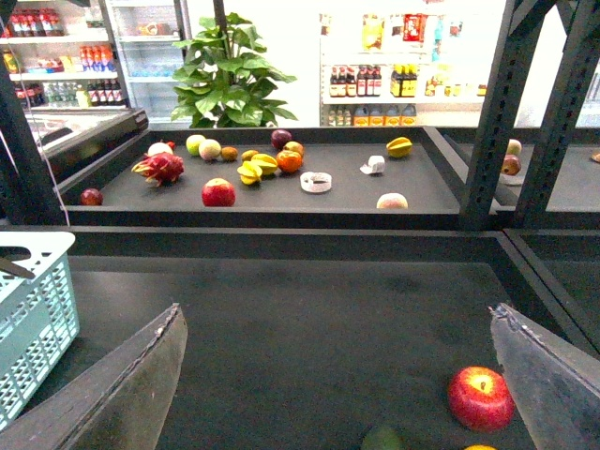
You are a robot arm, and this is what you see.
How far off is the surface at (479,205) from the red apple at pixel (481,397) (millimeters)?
Best guess: 465mm.
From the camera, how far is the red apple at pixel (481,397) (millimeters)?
The depth is 487mm.
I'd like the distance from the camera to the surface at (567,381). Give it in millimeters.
Depth: 73mm.
